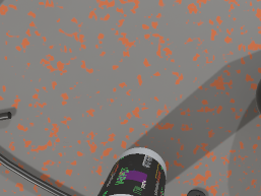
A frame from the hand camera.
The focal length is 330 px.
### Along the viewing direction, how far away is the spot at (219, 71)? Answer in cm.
27 cm

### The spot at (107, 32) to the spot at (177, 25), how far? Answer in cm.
6 cm

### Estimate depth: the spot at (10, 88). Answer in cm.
31 cm

